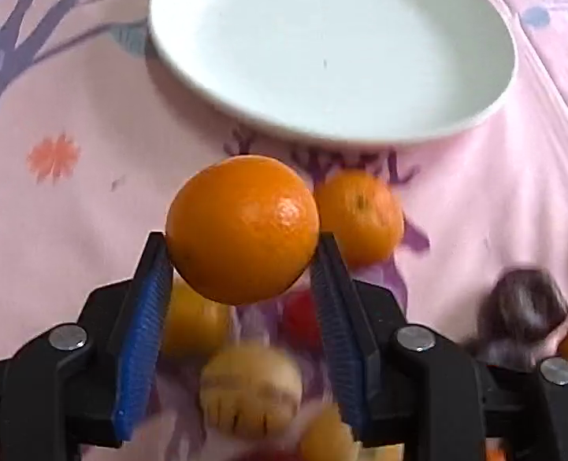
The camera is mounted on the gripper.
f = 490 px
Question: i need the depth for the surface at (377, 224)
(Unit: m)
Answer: Depth: 0.211 m.

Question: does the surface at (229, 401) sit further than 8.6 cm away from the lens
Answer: yes

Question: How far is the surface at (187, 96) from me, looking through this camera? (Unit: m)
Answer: The depth is 0.285 m.

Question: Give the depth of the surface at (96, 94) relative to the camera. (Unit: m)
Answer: That's 0.279 m.

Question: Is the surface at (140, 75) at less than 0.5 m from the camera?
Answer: yes

